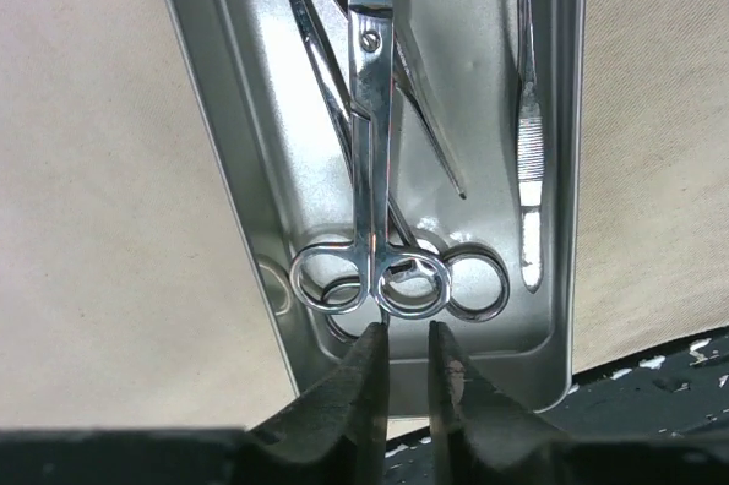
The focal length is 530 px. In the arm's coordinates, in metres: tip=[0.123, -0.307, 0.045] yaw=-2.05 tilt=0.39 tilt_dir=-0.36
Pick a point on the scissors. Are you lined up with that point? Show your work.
Scissors: pixel (385, 263)
Where the gripper would land: (412, 281)
Offset right in the image: about -0.009 m
Offset up in the image: about 0.008 m
Image right, in the arm's axes = (cos(yaw), sin(yaw)) = (cos(-2.05), sin(-2.05)) = (-0.461, -0.887)
Image up, in the arm's axes = (-sin(yaw), cos(yaw)) = (0.887, -0.461)
Move = offset right * image right + offset up * image up = -0.009 * (-0.461, -0.887) + 0.008 * (0.887, -0.461) = (0.011, 0.004) m
New position = tip + move = (0.123, -0.307) + (0.011, 0.004) = (0.134, -0.303) m
Distance to move = sqrt(0.011^2 + 0.004^2) = 0.012 m
Lined up (within 0.02 m)? 0.012 < 0.02, so yes
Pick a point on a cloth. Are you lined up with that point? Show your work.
Cloth: pixel (75, 309)
Where the gripper would land: (412, 281)
Offset right in the image: about -0.124 m
Offset up in the image: about -0.016 m
Image right, in the arm's axes = (cos(yaw), sin(yaw)) = (cos(-2.05), sin(-2.05)) = (-0.461, -0.887)
Image up, in the arm's axes = (-sin(yaw), cos(yaw)) = (0.887, -0.461)
Move = offset right * image right + offset up * image up = -0.124 * (-0.461, -0.887) + (-0.016) * (0.887, -0.461) = (0.043, 0.117) m
New position = tip + move = (0.123, -0.307) + (0.043, 0.117) = (0.166, -0.190) m
Distance to move = sqrt(0.043^2 + 0.117^2) = 0.125 m
Lined up (within 0.02 m)? 0.125 >= 0.02, so no
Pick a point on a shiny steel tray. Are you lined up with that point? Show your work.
Shiny steel tray: pixel (273, 139)
Where the gripper would land: (412, 281)
Offset right in the image: about -0.041 m
Offset up in the image: about 0.047 m
Image right, in the arm's axes = (cos(yaw), sin(yaw)) = (cos(-2.05), sin(-2.05)) = (-0.461, -0.887)
Image up, in the arm's axes = (-sin(yaw), cos(yaw)) = (0.887, -0.461)
Move = offset right * image right + offset up * image up = -0.041 * (-0.461, -0.887) + 0.047 * (0.887, -0.461) = (0.061, 0.015) m
New position = tip + move = (0.123, -0.307) + (0.061, 0.015) = (0.184, -0.292) m
Distance to move = sqrt(0.061^2 + 0.015^2) = 0.063 m
Lined up (within 0.02 m)? 0.063 >= 0.02, so no
